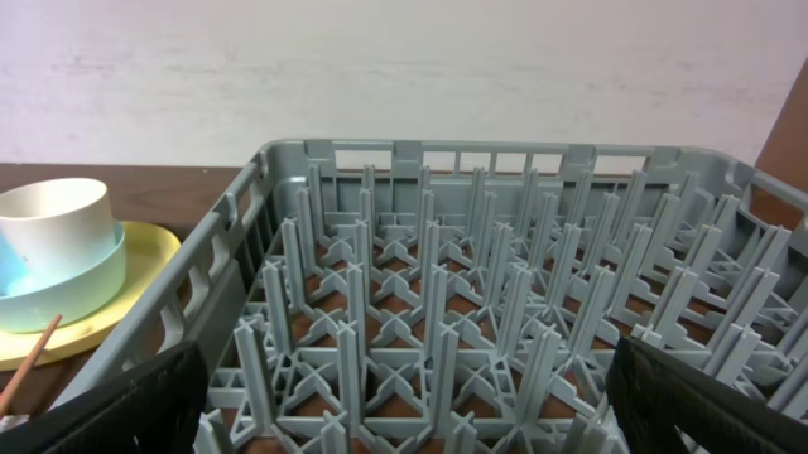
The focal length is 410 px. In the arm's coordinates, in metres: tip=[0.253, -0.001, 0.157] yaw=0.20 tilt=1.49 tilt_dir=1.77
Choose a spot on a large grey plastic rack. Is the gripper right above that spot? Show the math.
Large grey plastic rack: at (433, 291)
Going straight down, the gripper lands: below the picture
Error right in the picture ~ 0.020 m
Error up in the picture ~ 0.149 m
Picture right, in the arm's axes = (cos(yaw), sin(yaw)) = (cos(0.20), sin(0.20)) = (0.980, 0.199)
Picture up, in the arm's axes = (-sin(yaw), cos(yaw)) = (-0.199, 0.980)
Move = error right * picture right + error up * picture up = 0.020 * (0.980, 0.199) + 0.149 * (-0.199, 0.980) = (-0.010, 0.150) m
New position = tip + move = (0.253, -0.001) + (-0.010, 0.150) = (0.243, 0.149) m
Distance to move = sqrt((-0.010)**2 + 0.150**2) = 0.150 m
Lined up (within 0.02 m)? 0.150 >= 0.02, so no
